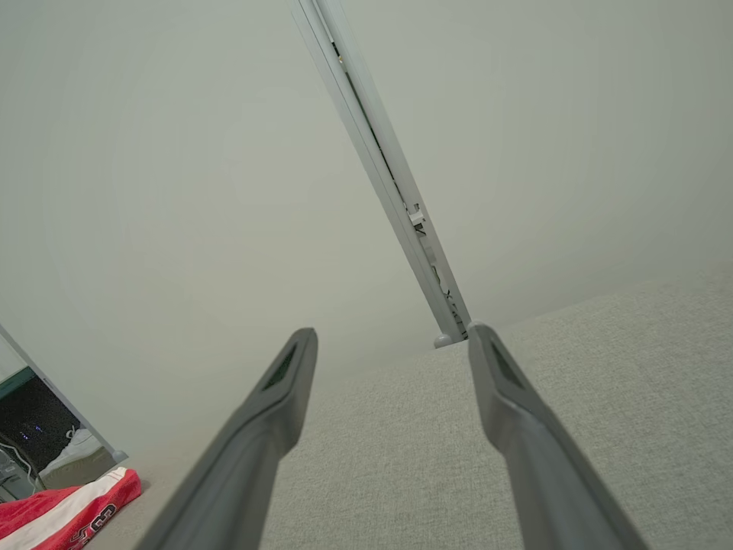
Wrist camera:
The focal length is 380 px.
The distance between the camera and point <702, 112> comes out to 54.0 cm.
The distance between the camera and point <2, 270> comes out to 85.6 cm.
The distance between the camera and point <621, 456> comes out to 21.4 cm.
The distance between the camera and point <654, 499> comes out to 18.3 cm.
The distance between the camera and point <663, 436> comes out to 21.3 cm.
The distance between the camera and point <704, 96> comes out to 53.3 cm.
Relative to the camera, point <701, 110> sits at a depth of 53.9 cm.
